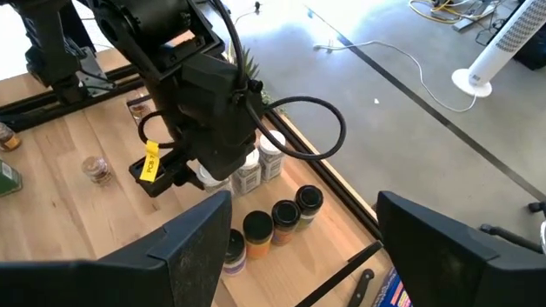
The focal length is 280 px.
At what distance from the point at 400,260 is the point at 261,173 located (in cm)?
46.0

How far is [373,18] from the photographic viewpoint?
8.338ft

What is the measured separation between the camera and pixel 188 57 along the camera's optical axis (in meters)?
0.259

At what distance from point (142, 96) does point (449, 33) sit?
2810mm

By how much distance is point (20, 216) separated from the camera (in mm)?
533

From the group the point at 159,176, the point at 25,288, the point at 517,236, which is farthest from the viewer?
the point at 517,236

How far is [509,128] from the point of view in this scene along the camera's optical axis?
1892 millimetres

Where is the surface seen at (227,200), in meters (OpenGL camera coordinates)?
(-0.016, -0.017, -0.099)

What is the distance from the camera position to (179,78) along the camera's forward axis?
0.861ft

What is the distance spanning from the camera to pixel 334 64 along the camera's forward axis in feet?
6.994

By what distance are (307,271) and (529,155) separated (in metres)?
2.063

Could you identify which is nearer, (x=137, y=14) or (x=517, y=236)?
(x=137, y=14)

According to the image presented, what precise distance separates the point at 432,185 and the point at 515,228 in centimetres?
45.9

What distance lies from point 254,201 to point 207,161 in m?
0.240

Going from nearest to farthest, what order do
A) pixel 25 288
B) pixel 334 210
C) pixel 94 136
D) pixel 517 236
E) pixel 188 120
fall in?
pixel 25 288 < pixel 188 120 < pixel 334 210 < pixel 94 136 < pixel 517 236

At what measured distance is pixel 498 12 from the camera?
8.846ft

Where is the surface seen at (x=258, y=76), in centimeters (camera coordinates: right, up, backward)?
(-10.1, 54.9, -200.1)

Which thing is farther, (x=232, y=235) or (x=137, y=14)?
(x=232, y=235)

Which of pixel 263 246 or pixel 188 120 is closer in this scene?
pixel 188 120

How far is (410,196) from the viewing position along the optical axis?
1531mm

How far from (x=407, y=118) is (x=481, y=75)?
731mm

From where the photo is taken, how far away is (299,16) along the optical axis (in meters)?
2.470

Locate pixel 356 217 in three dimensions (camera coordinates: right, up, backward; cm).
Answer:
(17.5, -13.5, -58.7)
